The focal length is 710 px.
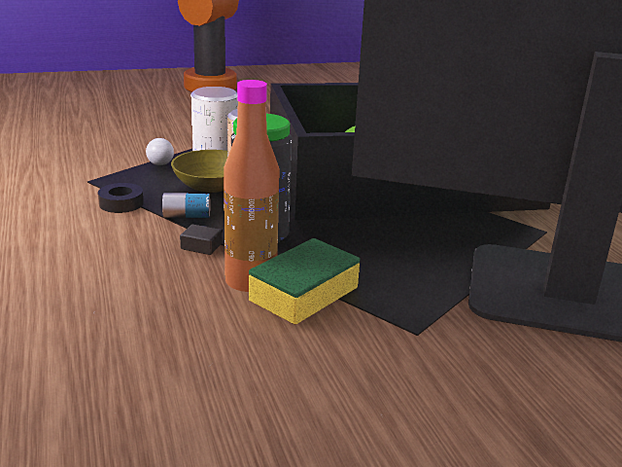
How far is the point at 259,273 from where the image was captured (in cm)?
76.5

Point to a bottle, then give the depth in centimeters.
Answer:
[250,190], 75.4 centimeters

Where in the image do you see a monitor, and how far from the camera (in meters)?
(557, 136), 0.751 meters

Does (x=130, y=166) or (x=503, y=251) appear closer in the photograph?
(x=503, y=251)

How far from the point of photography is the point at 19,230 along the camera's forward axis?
0.922 metres

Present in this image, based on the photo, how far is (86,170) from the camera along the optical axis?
3.637 ft

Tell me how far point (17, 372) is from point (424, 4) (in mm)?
535

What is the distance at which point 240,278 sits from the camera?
2.639 feet

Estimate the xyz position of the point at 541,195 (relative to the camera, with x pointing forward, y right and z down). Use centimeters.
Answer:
(78.2, 25.4, -4.2)

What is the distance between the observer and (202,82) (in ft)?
4.896

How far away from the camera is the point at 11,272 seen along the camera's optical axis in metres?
0.826

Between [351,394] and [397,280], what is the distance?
21.7 centimetres

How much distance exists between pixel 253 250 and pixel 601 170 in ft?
1.230

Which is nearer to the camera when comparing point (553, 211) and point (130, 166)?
point (553, 211)

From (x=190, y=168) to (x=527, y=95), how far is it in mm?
537

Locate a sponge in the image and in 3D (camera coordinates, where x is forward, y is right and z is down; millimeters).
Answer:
[303, 280], at (756, -8, 50)

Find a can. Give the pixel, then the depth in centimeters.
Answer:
(212,117), 110.7 centimeters

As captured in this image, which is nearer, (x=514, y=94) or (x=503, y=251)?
(x=514, y=94)

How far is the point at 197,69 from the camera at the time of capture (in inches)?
59.56

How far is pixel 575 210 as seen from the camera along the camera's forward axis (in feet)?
2.471

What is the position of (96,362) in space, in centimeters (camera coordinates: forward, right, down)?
(68.5, -20.5, 12.3)
